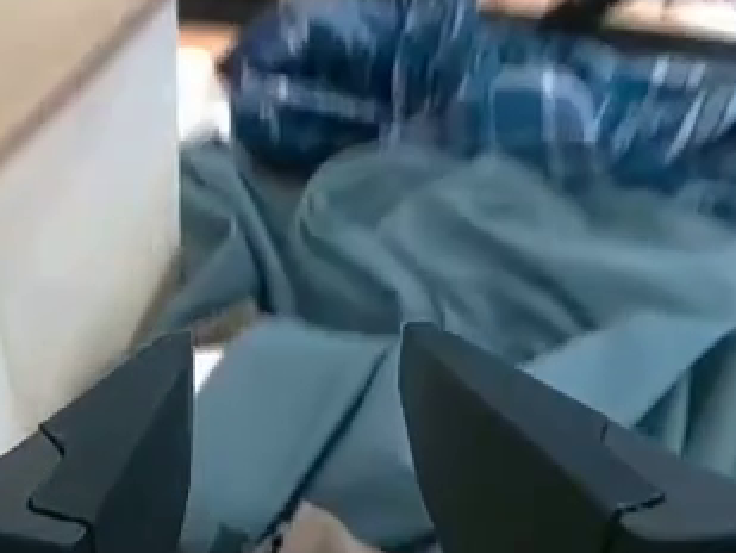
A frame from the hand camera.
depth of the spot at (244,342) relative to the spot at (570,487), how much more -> 21 centimeters.
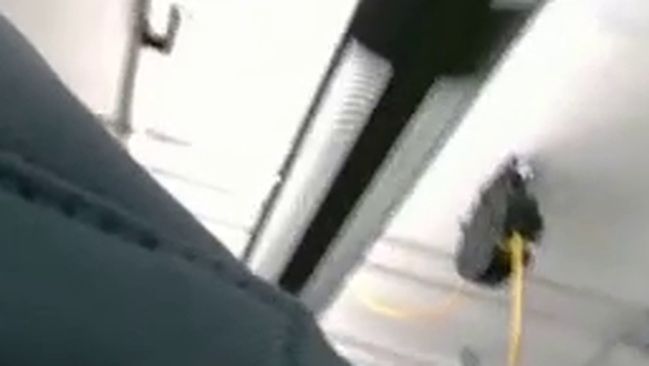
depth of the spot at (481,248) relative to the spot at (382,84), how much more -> 129 centimeters.
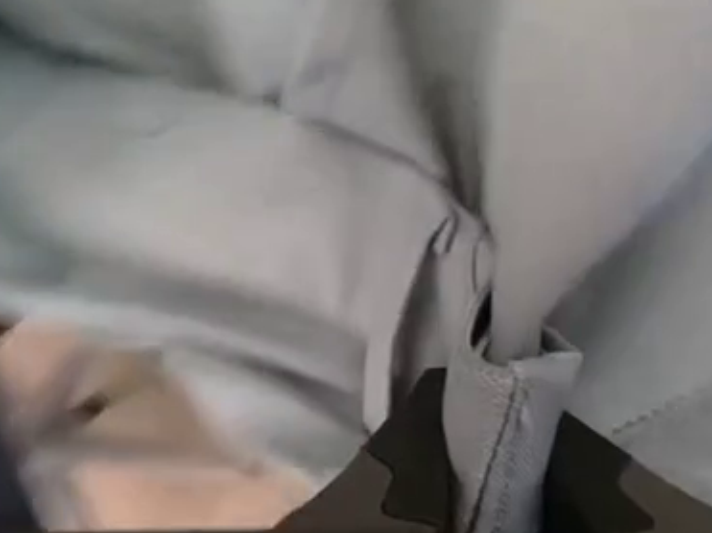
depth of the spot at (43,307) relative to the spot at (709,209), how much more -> 4 centimeters.
